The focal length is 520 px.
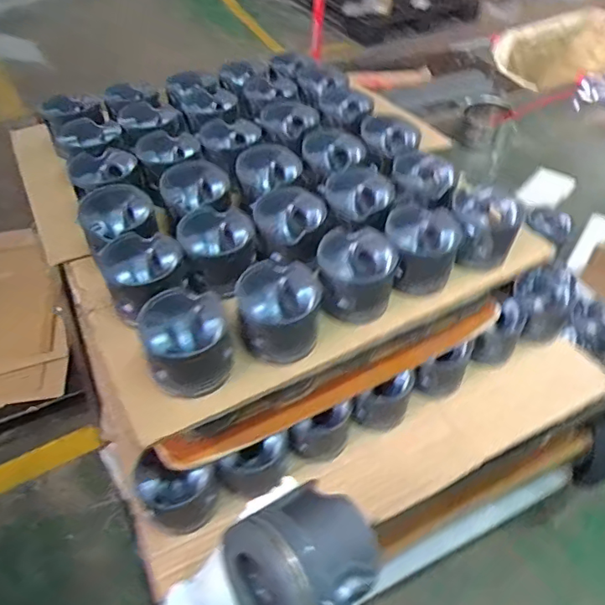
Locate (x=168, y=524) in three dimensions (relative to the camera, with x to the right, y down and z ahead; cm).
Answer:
(-15.2, 25.2, 58.7)

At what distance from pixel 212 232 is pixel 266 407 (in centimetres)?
22.7

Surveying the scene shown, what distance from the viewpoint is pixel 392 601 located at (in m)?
1.281

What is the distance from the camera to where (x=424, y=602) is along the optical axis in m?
1.286

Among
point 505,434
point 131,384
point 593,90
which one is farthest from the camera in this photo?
point 593,90

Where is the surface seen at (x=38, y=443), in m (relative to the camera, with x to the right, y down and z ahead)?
(-0.807, 0.433, 1.587)

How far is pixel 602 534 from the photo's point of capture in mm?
1325

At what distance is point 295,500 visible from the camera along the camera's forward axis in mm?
374

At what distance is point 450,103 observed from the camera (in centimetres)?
164.4

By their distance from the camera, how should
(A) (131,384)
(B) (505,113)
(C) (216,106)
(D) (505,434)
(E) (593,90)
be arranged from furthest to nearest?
(E) (593,90), (B) (505,113), (C) (216,106), (D) (505,434), (A) (131,384)

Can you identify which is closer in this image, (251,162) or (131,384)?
(131,384)

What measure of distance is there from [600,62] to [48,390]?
2491 millimetres

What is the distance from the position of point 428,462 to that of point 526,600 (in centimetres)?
93.7

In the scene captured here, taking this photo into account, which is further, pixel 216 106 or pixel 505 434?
pixel 216 106

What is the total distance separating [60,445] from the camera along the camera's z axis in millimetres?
1578

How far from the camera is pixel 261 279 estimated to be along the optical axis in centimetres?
57.2

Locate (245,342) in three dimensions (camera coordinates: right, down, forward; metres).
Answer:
(-0.061, 0.043, 0.561)

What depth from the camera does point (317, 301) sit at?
54.4cm

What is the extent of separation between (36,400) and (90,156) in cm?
112.6

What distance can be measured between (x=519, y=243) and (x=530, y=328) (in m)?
0.157

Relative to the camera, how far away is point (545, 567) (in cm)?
132.1

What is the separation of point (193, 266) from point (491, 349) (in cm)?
43.4

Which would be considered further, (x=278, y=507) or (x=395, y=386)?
(x=395, y=386)
